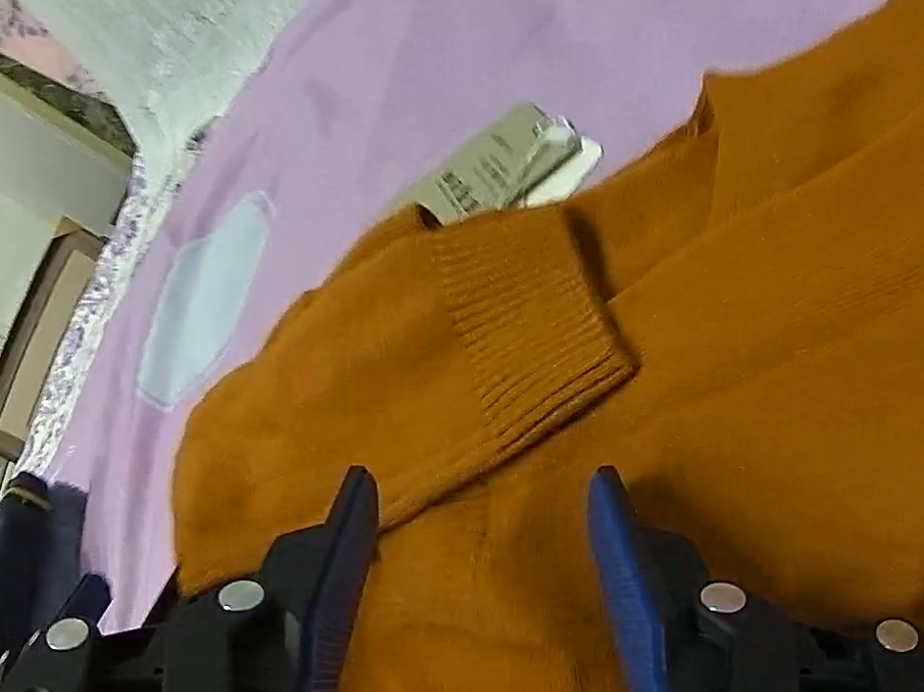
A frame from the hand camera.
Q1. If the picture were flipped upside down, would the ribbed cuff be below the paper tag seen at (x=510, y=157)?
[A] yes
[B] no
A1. [B]

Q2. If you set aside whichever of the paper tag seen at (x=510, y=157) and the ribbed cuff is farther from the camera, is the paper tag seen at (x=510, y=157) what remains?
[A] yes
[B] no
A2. [B]

